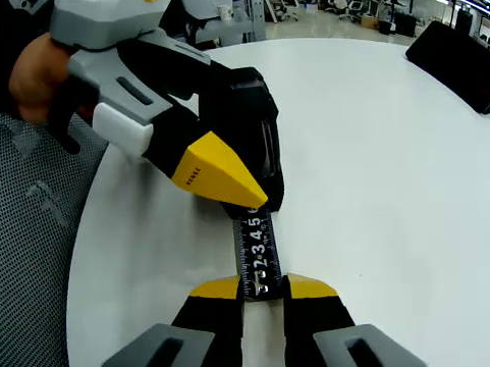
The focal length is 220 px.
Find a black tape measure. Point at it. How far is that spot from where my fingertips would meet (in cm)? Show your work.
Where the fingertips would meet: at (263, 274), depth ≈ 12.5 cm
Black tape measure: at (259, 263), depth ≈ 11.9 cm
Forward = object depth - fingertip depth = 11.9 - 12.5 = -0.6 cm
Right of the fingertips ≈ -0.3 cm
Down from the fingertips ≈ -1.1 cm
Total distance = sqrt(forward^2 + right^2 + down^2) = sqrt((-0.6)^2 + (-0.3)^2 + (-1.1)^2) = 1.3 cm
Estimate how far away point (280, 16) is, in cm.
332.9
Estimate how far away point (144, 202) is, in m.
0.171
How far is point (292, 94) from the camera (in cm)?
25.4
